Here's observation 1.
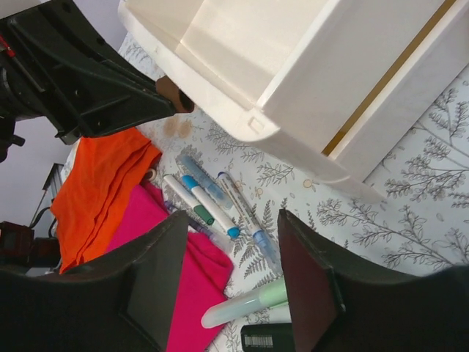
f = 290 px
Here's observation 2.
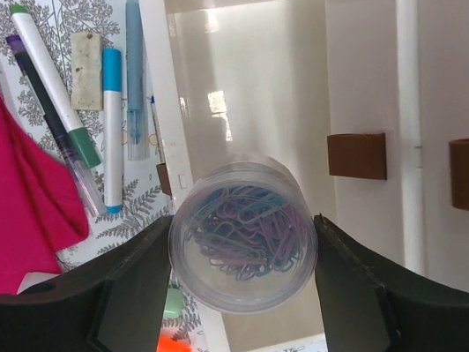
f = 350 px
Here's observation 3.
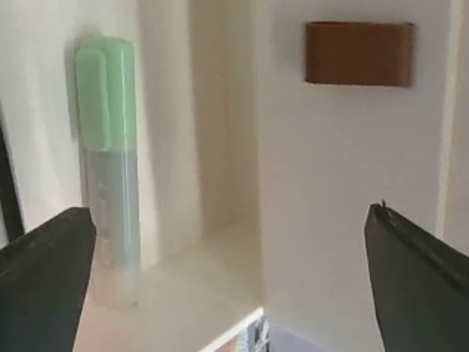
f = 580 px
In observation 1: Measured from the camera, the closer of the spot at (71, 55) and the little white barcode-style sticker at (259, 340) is the spot at (71, 55).
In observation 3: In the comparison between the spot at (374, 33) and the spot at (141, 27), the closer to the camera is the spot at (374, 33).
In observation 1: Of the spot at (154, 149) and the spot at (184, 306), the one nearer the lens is the spot at (184, 306).
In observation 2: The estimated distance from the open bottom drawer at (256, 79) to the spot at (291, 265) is 17.6 cm.
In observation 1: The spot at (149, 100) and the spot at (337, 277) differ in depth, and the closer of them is the spot at (337, 277).
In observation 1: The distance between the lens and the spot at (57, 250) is 58.8 cm.
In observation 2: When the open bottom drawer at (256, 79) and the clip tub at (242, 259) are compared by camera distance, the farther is the open bottom drawer.
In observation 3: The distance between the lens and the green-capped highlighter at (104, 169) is 25.1 cm.
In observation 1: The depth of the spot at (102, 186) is 48.6 cm.
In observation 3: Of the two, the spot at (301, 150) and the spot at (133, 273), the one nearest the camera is the spot at (301, 150).
